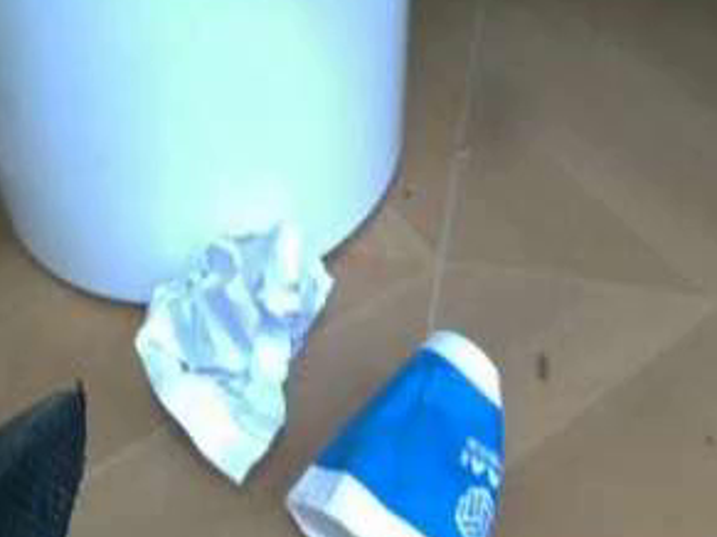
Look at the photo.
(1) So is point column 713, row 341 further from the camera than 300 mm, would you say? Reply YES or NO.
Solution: YES
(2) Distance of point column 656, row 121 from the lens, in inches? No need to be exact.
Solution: Roughly 28 in.
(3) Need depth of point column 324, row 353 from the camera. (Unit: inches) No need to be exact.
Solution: Somewhere near 22 in.
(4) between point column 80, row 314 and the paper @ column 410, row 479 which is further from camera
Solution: The more distant is point column 80, row 314.
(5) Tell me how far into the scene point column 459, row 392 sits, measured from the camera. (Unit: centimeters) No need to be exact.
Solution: I'd say 47 cm.
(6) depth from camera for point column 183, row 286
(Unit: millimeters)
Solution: Somewhere near 530 mm.
